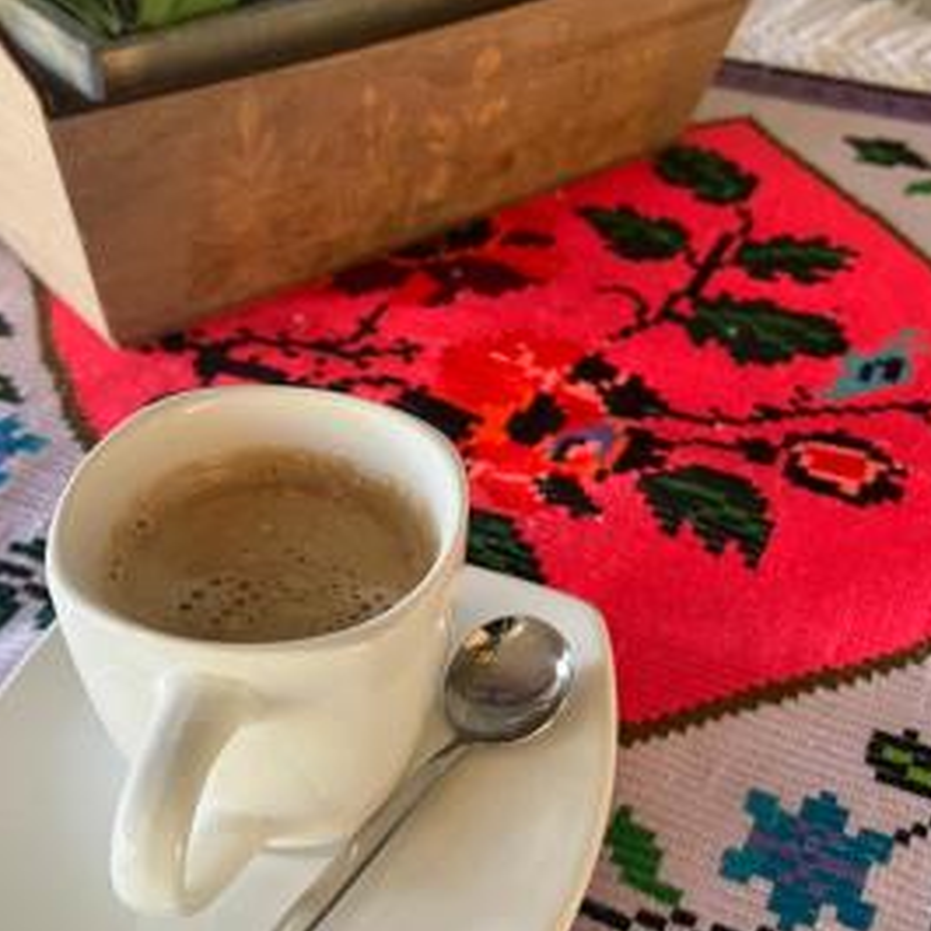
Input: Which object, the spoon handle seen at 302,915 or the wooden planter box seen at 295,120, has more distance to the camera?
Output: The wooden planter box.
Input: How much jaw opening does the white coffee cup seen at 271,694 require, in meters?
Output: About 0.078 m.
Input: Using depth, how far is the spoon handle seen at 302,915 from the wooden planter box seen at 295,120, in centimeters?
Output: About 27.0 cm.
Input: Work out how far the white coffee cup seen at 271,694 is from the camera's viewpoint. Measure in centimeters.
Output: About 41.4 cm.
